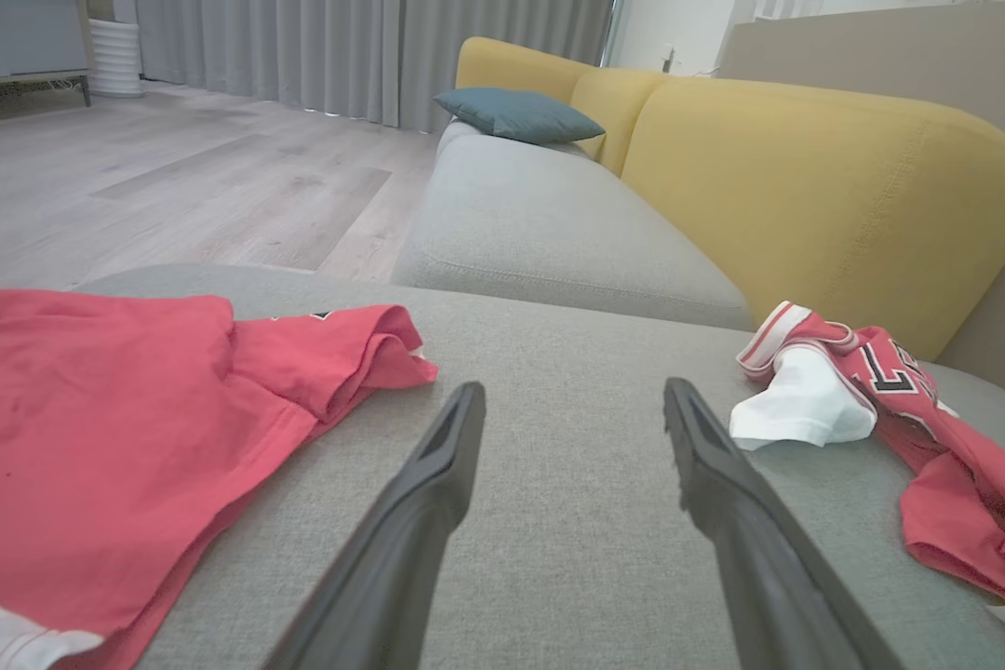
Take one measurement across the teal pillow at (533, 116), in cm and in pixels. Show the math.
Real span ≈ 65.7 cm
Edges: (435, 97), (604, 131)
Span in pixels = √((604 − 435)² + (131 − 97)²) = 172 px
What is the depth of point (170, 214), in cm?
127.4
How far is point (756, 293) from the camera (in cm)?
80.1
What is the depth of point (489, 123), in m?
1.523
